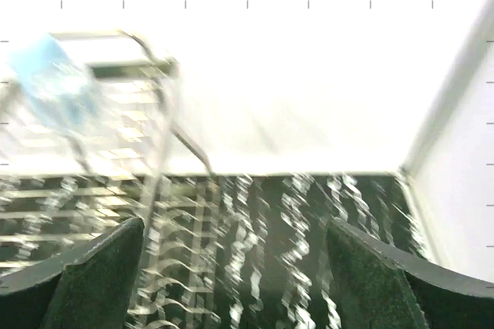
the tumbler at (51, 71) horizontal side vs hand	left
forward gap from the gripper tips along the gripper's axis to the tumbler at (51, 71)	26 cm
